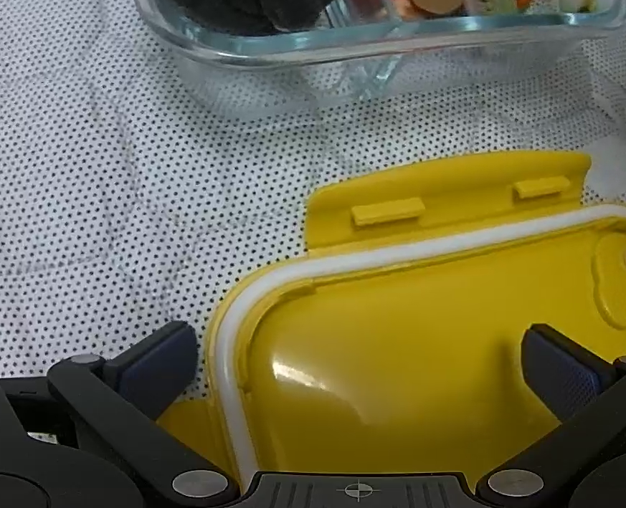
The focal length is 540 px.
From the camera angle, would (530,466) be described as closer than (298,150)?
Yes

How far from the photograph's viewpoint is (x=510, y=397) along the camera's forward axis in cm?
16.9

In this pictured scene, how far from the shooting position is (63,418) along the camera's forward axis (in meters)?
0.09

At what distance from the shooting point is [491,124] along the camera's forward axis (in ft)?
0.68

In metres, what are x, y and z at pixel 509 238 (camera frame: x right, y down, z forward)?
(0.069, -0.005, 0.182)

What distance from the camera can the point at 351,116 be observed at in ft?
0.65

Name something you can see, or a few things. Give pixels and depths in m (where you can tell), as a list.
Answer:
- yellow lid (428, 312): 0.174 m
- clear glass divided container (585, 19)

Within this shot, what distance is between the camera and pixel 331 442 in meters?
0.16

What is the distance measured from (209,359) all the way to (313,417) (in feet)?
0.12

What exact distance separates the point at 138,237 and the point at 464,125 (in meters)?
0.13

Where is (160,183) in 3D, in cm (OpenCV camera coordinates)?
(-5.2, -2.3, 17.5)

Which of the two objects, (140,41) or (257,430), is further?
(140,41)

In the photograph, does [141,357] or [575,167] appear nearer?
[141,357]

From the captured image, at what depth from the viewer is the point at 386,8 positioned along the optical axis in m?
0.17

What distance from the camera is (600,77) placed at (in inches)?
9.02

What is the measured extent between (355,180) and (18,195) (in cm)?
11.4

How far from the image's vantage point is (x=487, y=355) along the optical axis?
0.565 ft

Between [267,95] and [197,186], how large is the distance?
1.69 inches
